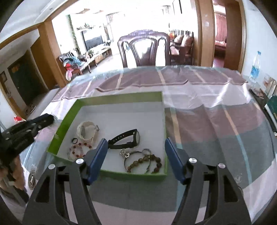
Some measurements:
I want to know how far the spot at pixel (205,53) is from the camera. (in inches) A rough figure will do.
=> about 57 in
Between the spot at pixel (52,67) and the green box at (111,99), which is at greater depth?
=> the spot at pixel (52,67)
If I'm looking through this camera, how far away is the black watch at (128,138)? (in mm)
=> about 263 mm
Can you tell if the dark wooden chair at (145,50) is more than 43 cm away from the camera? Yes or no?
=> yes
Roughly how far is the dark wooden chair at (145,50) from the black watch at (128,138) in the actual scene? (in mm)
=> about 785 mm
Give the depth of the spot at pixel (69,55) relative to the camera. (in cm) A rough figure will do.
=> about 251 cm
